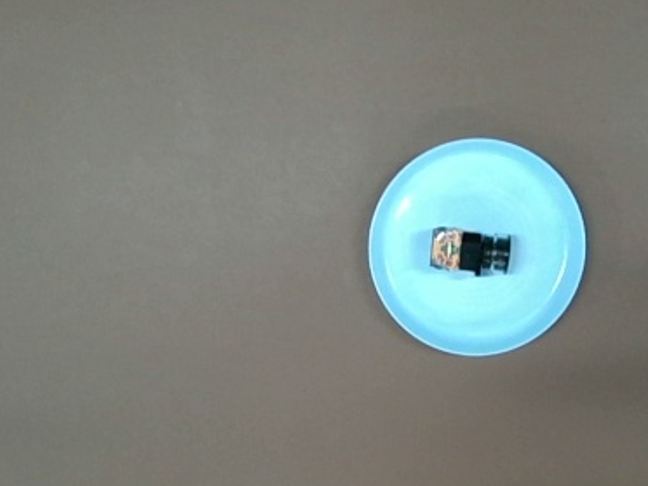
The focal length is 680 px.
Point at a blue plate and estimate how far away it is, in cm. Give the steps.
Location: (486, 185)
Endpoints: (370, 246), (586, 246)
Apparent size = 586 − 370 = 216 px
True size ≈ 18.7 cm
Distance = focal length × true size ÷ apparent size = 680 × 18.7 ÷ 216 = 58.9 cm
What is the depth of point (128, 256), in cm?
62.1
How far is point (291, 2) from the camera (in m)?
0.575
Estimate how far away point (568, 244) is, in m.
0.584
